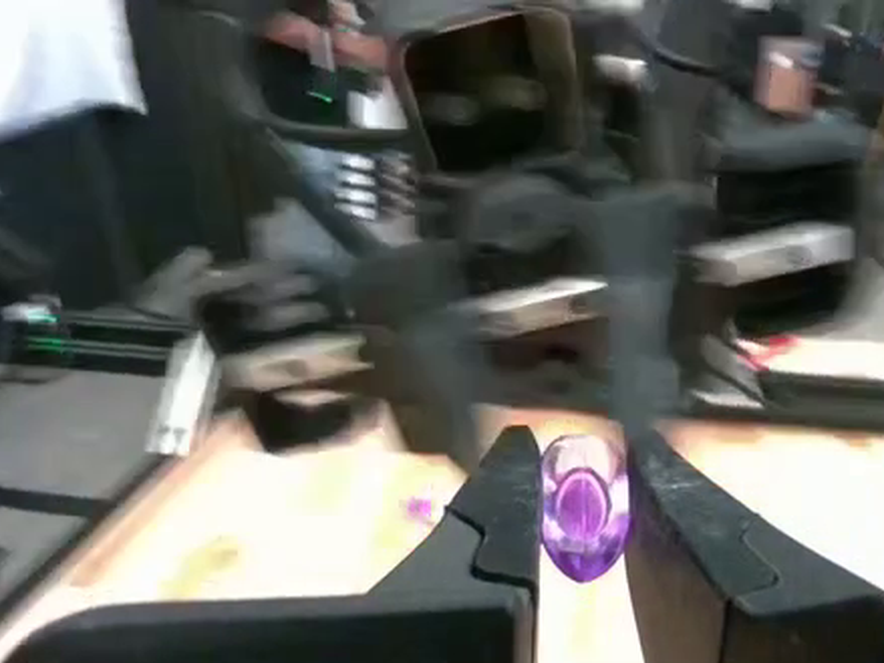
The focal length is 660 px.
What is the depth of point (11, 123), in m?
2.149
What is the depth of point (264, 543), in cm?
41.2
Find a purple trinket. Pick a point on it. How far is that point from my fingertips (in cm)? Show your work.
Where the fingertips would meet: at (603, 469), depth ≈ 10.9 cm
Purple trinket: at (580, 470), depth ≈ 9.3 cm
Ahead = object depth - fingertip depth = 9.3 - 10.9 = -1.6 cm
Right of the fingertips ≈ -0.5 cm
Down from the fingertips ≈ -0.3 cm
Distance = sqrt(ahead^2 + right^2 + down^2) = sqrt((-1.6)^2 + (-0.5)^2 + (-0.3)^2) = 1.7 cm
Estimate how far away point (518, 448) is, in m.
0.096
